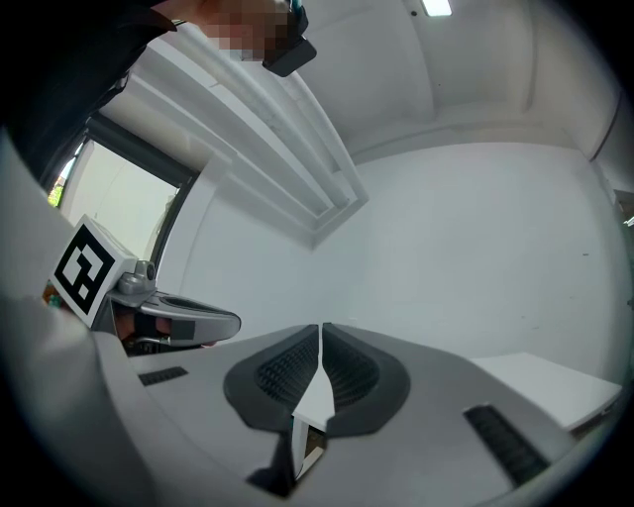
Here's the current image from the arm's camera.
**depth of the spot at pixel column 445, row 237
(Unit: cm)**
79.6

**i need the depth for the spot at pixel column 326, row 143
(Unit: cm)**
80.4

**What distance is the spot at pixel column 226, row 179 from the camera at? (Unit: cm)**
77.2

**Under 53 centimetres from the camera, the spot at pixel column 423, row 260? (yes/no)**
No

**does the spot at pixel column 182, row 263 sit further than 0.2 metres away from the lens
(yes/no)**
Yes

